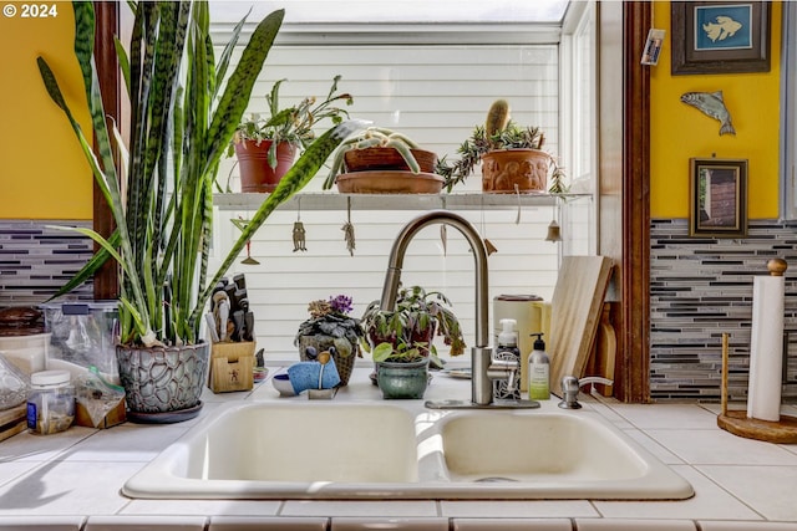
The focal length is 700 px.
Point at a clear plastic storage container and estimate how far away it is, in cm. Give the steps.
Pixel: (50, 402)
Edge pixels: (46, 434), (54, 371)
Size in the image = sqrt((54 - 46)**2 + (434 - 371)**2) = 64 px
Physical size ~ 12.3 cm
Distance = focal length * physical size / size in the image = 700 * 12.3 / 64 = 134.5 cm
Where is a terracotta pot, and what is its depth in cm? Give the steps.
Pixel: (389, 183)
Edge pixels: (335, 182), (443, 182)
Size in the image = 443 - 335 = 108 px
Physical size ~ 26.2 cm
Distance = focal length * physical size / size in the image = 700 * 26.2 / 108 = 169.8 cm
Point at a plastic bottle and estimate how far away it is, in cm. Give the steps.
Pixel: (508, 355)
Edge pixels: (507, 399), (508, 318)
Size in the image = sqrt((508 - 507)**2 + (399 - 318)**2) = 81 px
Physical size ~ 17.7 cm
Distance = focal length * physical size / size in the image = 700 * 17.7 / 81 = 153.0 cm
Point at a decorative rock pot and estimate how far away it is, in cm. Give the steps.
Pixel: (163, 381)
Edge pixels: (122, 386), (207, 374)
Size in the image = sqrt((207 - 122)**2 + (386 - 374)**2) = 86 px
Physical size ~ 17.0 cm
Distance = focal length * physical size / size in the image = 700 * 17.0 / 86 = 138.4 cm
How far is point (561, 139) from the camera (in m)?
1.953
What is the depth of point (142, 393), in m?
1.381
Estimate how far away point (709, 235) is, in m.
1.526
